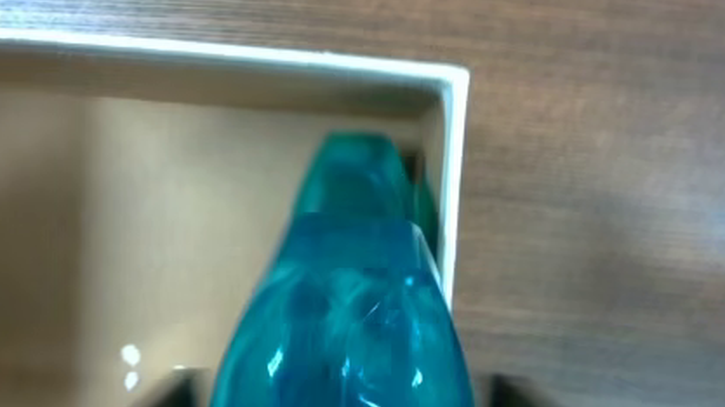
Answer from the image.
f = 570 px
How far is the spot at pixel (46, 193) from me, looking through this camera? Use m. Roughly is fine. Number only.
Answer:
0.23
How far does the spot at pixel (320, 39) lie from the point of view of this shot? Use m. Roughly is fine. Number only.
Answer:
0.22
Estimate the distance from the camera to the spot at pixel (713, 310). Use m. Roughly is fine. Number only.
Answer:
0.22
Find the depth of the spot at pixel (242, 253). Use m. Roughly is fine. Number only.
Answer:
0.23
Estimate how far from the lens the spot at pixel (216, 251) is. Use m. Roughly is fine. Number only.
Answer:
0.23
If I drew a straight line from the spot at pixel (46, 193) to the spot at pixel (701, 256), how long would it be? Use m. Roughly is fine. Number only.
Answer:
0.26
